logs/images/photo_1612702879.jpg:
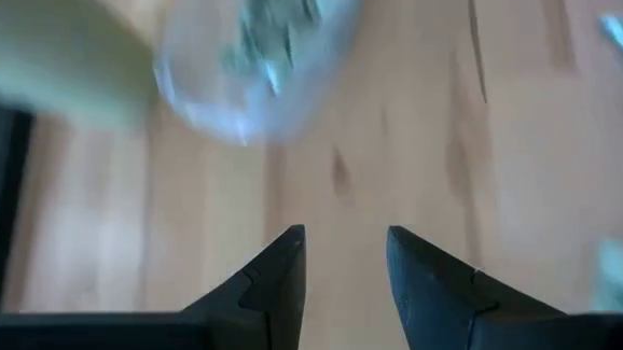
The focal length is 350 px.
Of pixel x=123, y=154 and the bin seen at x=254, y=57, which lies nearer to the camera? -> the bin seen at x=254, y=57
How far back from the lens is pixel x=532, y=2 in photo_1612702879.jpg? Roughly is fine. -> approximately 190 mm
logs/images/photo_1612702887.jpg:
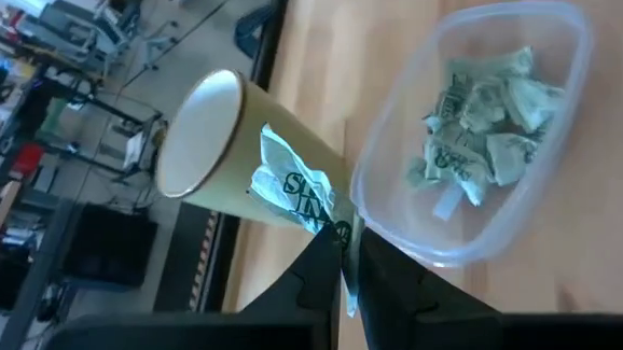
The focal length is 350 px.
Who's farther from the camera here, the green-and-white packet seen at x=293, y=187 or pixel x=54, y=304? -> pixel x=54, y=304
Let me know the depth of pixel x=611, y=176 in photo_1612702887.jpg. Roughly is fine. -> approximately 167 mm
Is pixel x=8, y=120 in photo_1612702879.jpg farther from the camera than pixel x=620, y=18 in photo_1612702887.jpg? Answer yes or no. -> yes
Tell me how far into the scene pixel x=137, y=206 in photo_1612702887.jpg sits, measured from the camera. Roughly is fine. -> approximately 2736 mm
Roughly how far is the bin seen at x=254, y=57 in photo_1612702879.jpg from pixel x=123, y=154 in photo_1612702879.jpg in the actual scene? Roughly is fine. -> approximately 132 mm
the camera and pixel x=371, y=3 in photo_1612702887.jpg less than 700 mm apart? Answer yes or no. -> yes
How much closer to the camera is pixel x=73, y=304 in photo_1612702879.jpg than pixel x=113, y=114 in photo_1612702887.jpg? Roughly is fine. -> 2778 mm
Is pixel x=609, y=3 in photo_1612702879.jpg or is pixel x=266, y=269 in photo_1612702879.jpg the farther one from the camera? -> pixel x=609, y=3 in photo_1612702879.jpg
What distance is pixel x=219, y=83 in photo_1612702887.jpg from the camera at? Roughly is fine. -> approximately 235 mm
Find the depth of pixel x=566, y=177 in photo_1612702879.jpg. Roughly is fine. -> approximately 167 mm
